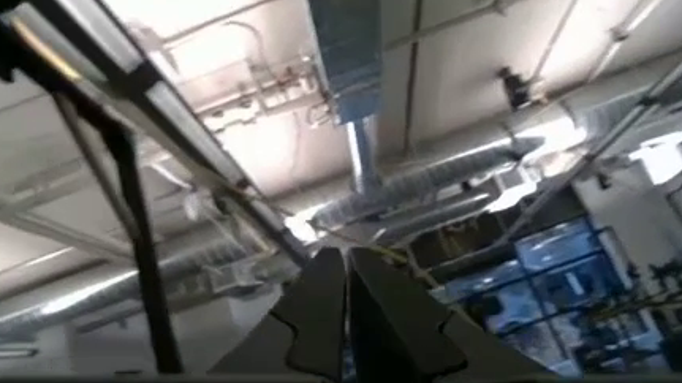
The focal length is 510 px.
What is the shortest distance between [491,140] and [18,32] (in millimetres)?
4982

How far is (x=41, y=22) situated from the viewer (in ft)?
4.237

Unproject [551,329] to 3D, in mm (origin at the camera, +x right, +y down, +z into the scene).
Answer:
(2491, 1646, 6321)

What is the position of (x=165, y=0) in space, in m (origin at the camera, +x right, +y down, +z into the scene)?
(-0.883, -0.958, 2.491)

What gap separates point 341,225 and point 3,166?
352.5 cm

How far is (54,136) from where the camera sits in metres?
3.113

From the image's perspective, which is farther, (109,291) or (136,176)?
(109,291)

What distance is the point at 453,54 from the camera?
12.925 feet

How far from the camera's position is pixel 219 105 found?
3454 millimetres

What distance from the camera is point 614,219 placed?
6.139m

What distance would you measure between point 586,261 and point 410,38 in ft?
13.981

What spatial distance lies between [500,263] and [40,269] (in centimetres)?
534.8

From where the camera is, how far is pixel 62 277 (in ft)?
16.888

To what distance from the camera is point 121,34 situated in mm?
1523

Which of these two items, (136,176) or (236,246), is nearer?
(136,176)

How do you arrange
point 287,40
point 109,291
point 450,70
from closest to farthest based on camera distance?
point 287,40, point 450,70, point 109,291

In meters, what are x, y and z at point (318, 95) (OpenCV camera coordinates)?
(-0.155, -0.650, 3.471)

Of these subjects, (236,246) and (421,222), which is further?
(421,222)

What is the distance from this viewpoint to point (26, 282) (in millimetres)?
4979

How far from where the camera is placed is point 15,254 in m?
4.431

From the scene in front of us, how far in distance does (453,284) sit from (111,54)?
599.3 centimetres

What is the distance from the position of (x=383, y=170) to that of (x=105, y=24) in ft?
13.536

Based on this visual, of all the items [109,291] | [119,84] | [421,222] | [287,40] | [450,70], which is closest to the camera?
[119,84]
